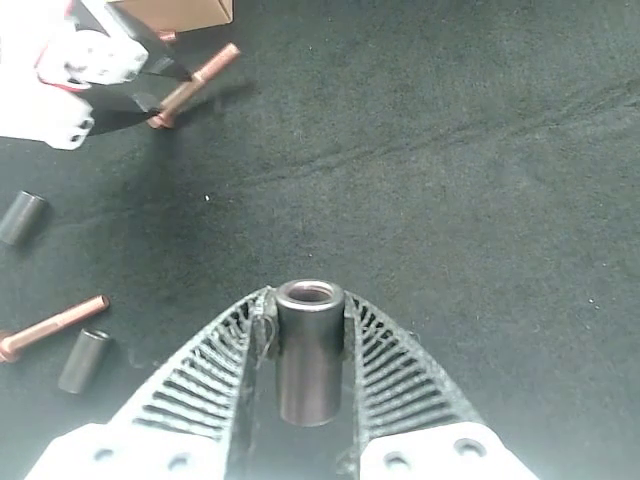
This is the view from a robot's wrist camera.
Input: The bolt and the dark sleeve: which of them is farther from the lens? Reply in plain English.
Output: Checking the bolt against the dark sleeve, the farther from the camera turns out to be the bolt.
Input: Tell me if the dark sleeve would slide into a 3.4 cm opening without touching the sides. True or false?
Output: True
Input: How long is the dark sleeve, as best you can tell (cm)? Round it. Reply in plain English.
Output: End to end, the dark sleeve spans about 4 cm.
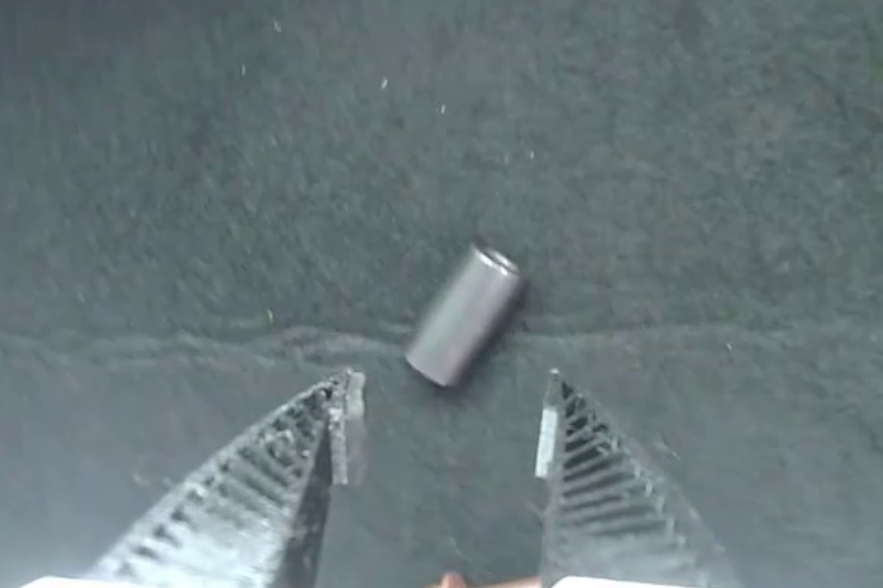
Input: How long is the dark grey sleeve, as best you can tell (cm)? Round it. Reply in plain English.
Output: End to end, the dark grey sleeve spans about 4 cm.
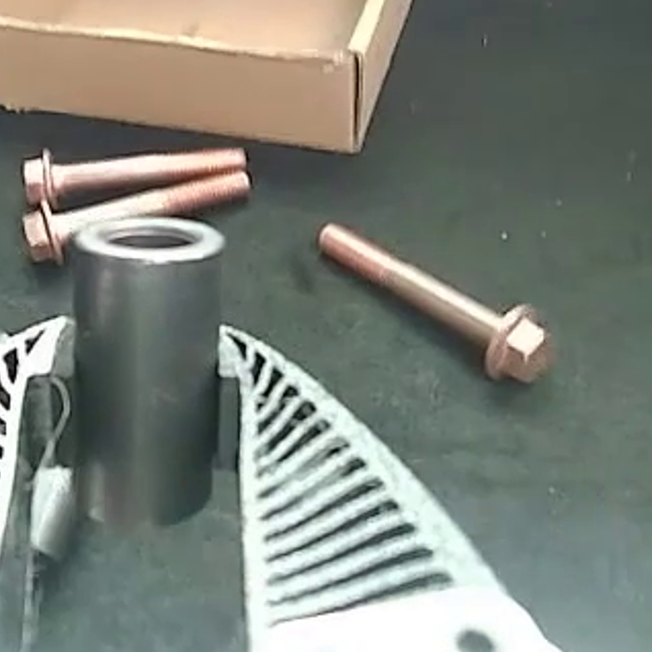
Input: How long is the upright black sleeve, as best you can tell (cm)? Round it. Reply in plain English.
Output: End to end, the upright black sleeve spans about 4 cm.
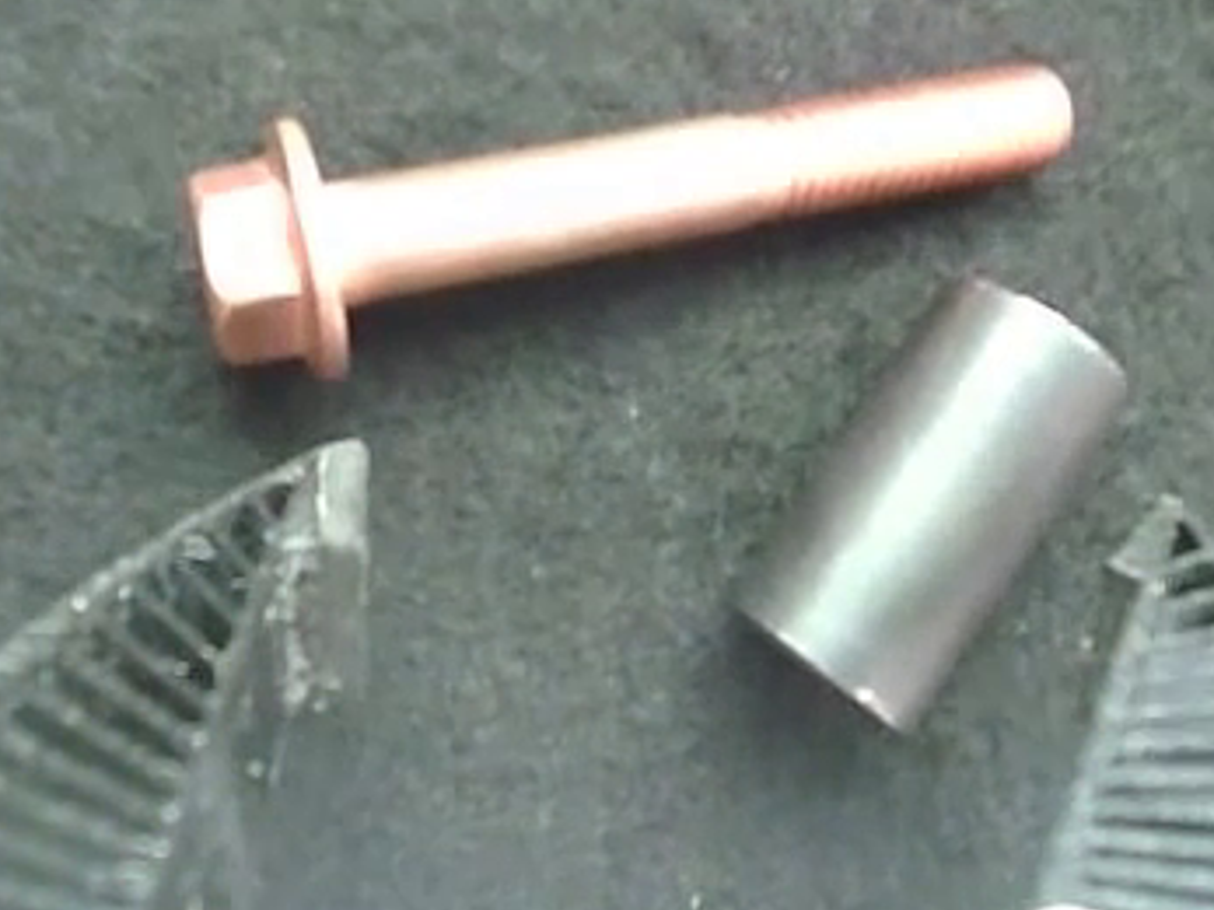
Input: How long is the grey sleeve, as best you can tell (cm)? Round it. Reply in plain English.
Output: End to end, the grey sleeve spans about 4 cm.
